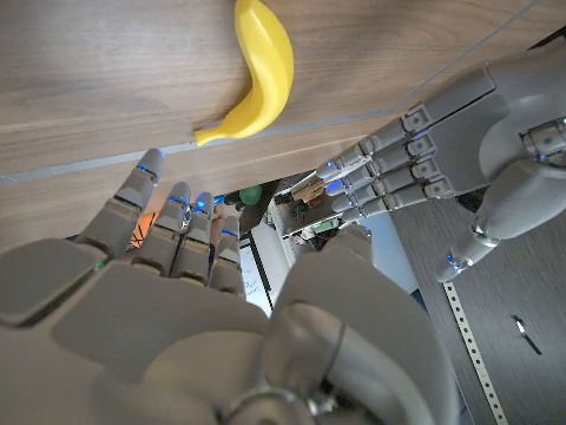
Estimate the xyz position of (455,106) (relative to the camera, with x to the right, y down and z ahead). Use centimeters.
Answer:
(13.6, -7.9, 24.0)

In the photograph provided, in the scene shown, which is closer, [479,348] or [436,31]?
[436,31]

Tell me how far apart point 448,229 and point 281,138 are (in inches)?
43.40

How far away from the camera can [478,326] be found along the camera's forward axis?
47.39 inches

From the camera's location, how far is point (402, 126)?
0.882 ft

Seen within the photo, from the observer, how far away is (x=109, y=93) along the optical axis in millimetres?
182

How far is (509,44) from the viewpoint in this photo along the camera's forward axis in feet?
1.675

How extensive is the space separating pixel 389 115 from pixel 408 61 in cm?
21.6

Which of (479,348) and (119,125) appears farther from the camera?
(479,348)

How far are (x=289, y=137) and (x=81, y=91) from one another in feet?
1.061

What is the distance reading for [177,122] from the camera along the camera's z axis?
0.256 m

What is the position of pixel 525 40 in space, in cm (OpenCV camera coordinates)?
(40.5, -27.1, 53.0)

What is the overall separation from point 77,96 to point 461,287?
1.421 metres

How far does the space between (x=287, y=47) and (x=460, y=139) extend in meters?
0.161

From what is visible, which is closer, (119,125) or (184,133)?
(119,125)

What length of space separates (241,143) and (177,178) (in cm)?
11.5

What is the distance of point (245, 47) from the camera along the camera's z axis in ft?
0.597

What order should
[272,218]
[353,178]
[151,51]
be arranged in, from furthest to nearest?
[272,218]
[353,178]
[151,51]

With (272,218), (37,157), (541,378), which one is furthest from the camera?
(272,218)

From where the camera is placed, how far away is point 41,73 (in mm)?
142

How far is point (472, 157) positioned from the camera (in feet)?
0.814

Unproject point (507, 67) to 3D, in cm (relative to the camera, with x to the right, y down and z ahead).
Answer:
(15.8, -9.6, 22.0)

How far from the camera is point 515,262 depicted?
117.3cm
